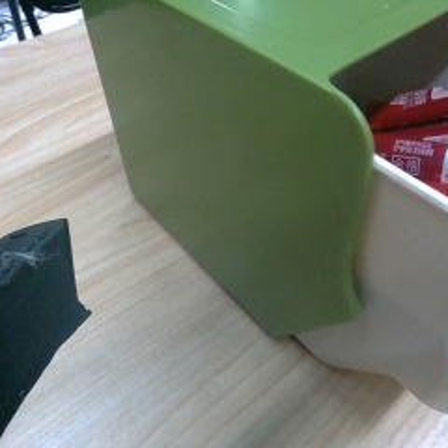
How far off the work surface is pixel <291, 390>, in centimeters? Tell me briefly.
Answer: It's 0 centimetres up.
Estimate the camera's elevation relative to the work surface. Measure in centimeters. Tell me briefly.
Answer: It's 18 centimetres up.
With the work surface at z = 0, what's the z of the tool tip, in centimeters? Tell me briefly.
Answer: I'd estimate 8 centimetres.
